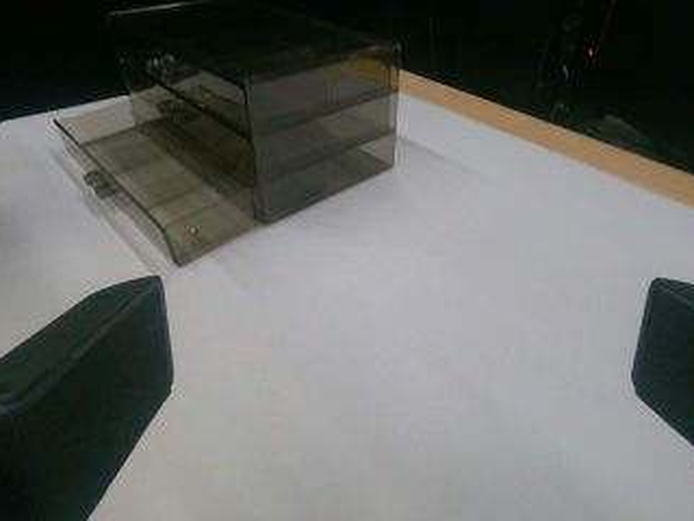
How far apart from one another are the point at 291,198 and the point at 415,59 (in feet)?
4.98

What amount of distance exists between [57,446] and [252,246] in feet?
0.89

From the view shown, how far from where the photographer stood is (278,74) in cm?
29.2

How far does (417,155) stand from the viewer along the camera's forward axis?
430mm

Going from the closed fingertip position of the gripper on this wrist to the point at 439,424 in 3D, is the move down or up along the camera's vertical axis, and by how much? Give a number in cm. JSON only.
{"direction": "down", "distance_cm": 6.8}

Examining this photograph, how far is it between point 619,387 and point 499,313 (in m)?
0.07

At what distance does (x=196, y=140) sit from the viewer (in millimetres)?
371

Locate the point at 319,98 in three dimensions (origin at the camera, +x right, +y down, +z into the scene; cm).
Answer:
(-1.8, -11.1, 32.2)

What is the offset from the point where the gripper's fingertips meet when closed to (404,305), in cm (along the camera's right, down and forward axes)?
(2.5, 1.8, 16.9)

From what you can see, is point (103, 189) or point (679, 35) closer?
point (103, 189)

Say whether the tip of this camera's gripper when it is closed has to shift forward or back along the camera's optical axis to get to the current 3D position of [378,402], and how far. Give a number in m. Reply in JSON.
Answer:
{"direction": "forward", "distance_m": 0.116}

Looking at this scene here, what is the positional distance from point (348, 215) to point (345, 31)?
15.4cm

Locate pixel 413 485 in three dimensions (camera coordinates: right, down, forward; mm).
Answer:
(28, 94, 196)

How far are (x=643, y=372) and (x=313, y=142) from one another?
28.2 centimetres

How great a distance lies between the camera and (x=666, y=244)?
321mm

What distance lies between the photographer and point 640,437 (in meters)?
0.21

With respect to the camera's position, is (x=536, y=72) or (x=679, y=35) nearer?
(x=679, y=35)

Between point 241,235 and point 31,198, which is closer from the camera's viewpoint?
point 241,235

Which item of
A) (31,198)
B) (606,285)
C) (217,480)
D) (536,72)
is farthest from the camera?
(536,72)

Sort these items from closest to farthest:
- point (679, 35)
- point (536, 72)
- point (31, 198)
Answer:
point (31, 198) < point (679, 35) < point (536, 72)

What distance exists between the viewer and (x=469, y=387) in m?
0.23

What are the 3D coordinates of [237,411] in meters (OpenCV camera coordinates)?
(-0.053, 0.073, 0.226)

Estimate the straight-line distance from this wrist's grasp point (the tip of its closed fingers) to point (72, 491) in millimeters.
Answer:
71

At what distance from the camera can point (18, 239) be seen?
13.26 inches

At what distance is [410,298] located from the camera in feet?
0.93

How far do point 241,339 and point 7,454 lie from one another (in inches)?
8.35

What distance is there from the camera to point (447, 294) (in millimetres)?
287
